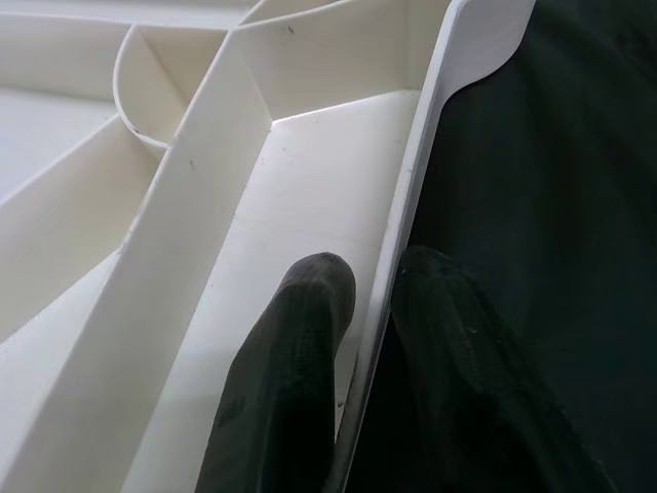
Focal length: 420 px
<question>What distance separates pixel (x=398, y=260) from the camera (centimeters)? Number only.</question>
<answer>9.3</answer>
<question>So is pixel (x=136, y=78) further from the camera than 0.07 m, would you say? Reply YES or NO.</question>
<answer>YES</answer>
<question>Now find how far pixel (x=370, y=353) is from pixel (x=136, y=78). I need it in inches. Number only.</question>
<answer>5.8</answer>
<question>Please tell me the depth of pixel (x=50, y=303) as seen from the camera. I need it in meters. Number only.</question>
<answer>0.158</answer>
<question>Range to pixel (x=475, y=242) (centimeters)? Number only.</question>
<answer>15.4</answer>
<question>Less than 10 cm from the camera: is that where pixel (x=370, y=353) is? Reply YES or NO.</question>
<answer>YES</answer>
